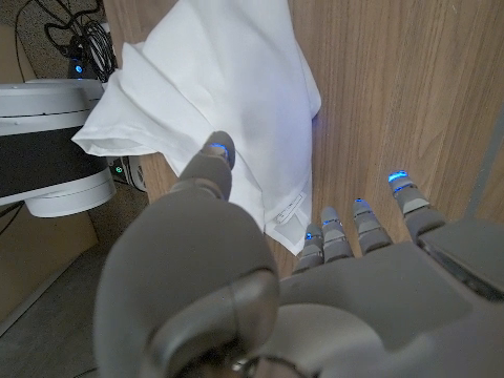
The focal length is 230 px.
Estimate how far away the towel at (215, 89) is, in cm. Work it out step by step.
True span: about 19.8 cm
Opposite edges: (124, 45), (311, 137)
Span in pixels = sqrt((311 - 124)^2 + (137 - 45)^2) = 208 px
Distance = focal length * true span / span in pixels = 230 * 19.8 / 208 = 21.9 cm
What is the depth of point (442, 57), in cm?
26.9
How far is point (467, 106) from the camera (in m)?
0.293
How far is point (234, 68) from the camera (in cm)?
20.4
